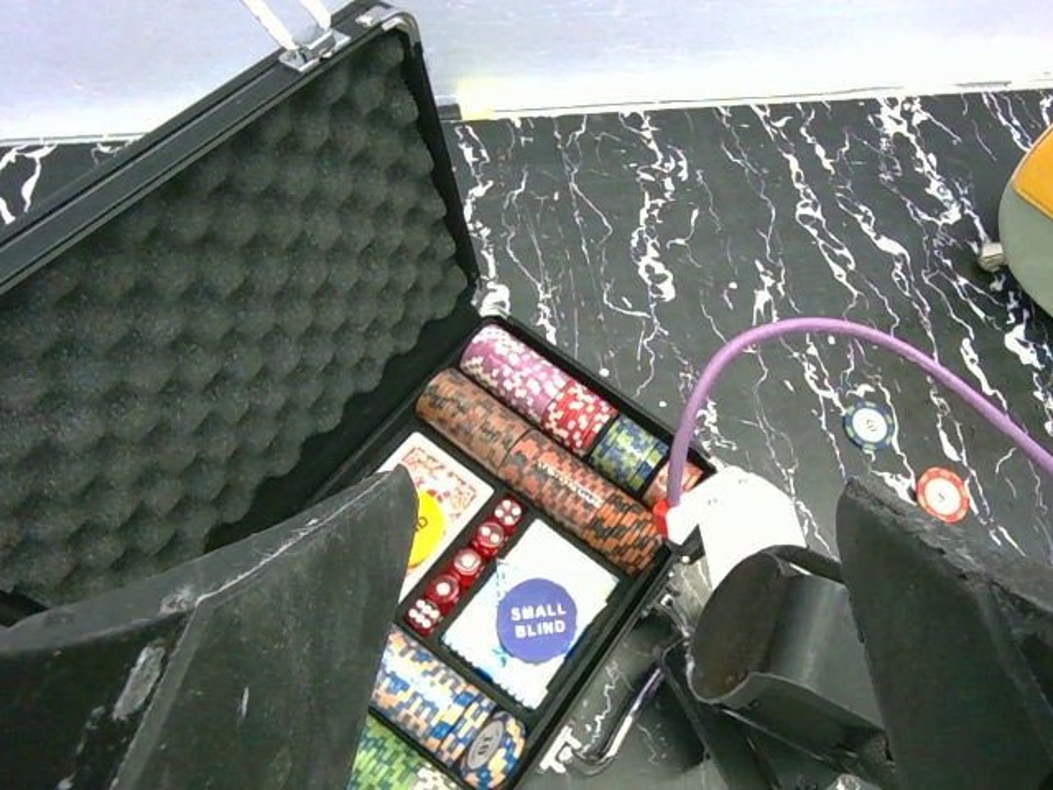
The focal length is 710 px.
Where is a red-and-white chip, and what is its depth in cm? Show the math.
Pixel: (943, 494)
Endpoints: (918, 481), (968, 506)
Apparent size = sqrt((968 - 918)^2 + (506 - 481)^2) = 56 px
Real size: about 4.2 cm
Depth = focal length * real size / apparent size = 710 * 4.2 / 56 = 53.2 cm
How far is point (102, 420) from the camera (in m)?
0.30
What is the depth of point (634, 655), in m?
0.45
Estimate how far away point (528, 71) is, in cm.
61.0
